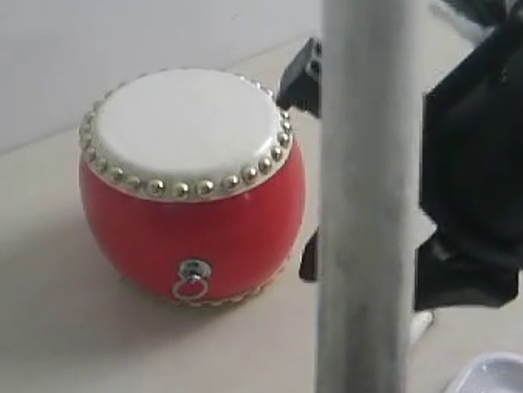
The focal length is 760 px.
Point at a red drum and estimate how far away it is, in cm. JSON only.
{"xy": [191, 167], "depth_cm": 42.2}
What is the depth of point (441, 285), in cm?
29.1
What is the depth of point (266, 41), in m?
0.680
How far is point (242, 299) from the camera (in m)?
0.498
